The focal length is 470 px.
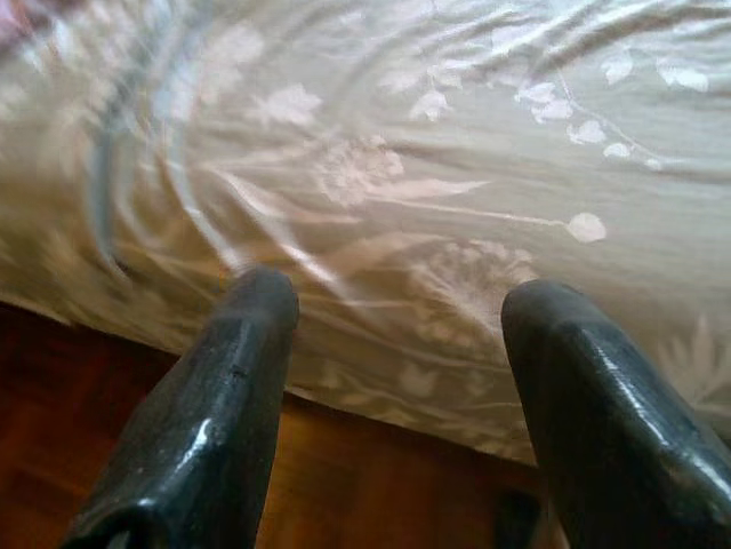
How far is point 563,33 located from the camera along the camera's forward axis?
0.346m

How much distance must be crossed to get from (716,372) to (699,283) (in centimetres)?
4.9

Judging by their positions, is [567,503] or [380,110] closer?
[567,503]

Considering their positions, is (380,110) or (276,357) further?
(380,110)

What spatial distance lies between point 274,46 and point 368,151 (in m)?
0.138

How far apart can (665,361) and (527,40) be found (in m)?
0.249

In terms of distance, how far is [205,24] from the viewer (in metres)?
0.393

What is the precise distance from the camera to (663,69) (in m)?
0.318

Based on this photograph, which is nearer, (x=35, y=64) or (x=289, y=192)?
(x=289, y=192)

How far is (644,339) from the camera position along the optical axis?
0.256 metres

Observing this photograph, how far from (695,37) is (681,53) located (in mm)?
20

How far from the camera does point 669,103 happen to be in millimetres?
304

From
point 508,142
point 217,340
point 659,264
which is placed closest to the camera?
point 217,340

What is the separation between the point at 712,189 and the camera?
271 mm

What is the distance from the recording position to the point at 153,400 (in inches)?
2.38

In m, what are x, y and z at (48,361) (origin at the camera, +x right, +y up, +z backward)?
(-0.554, -0.154, -0.807)

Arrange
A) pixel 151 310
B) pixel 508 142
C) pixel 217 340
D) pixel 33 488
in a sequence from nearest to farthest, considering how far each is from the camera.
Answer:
1. pixel 217 340
2. pixel 508 142
3. pixel 151 310
4. pixel 33 488

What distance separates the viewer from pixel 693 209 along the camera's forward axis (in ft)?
0.877

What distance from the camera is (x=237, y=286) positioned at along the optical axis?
89 mm

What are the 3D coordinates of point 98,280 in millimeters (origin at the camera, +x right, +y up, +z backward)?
(-215, -5, -373)

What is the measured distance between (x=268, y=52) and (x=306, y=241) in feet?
0.578

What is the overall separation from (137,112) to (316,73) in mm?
142

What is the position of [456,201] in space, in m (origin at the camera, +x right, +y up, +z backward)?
(0.059, 0.046, -0.294)
